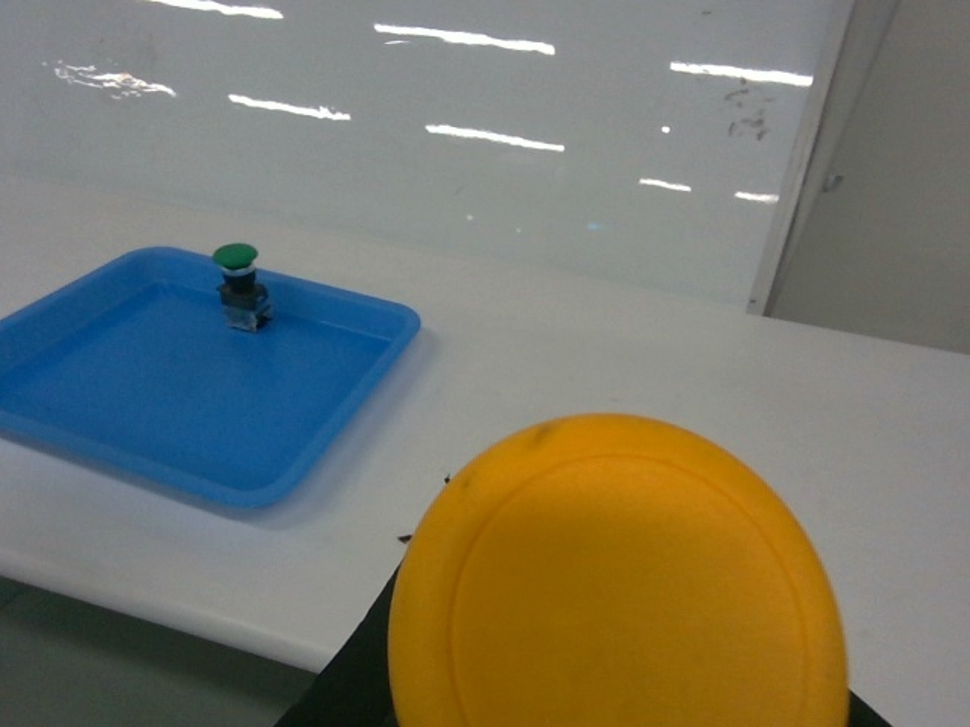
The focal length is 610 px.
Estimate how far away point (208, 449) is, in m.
0.453
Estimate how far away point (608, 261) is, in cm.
70.7
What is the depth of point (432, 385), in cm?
53.3
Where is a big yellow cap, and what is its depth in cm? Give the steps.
Location: (614, 582)
Edges: (400, 570), (823, 570)
Span in the image = 823 - 400 = 423 px
True span ≈ 5.0 cm
Depth = focal length × true span / span in the image = 610 × 5.0 / 423 = 7.2 cm
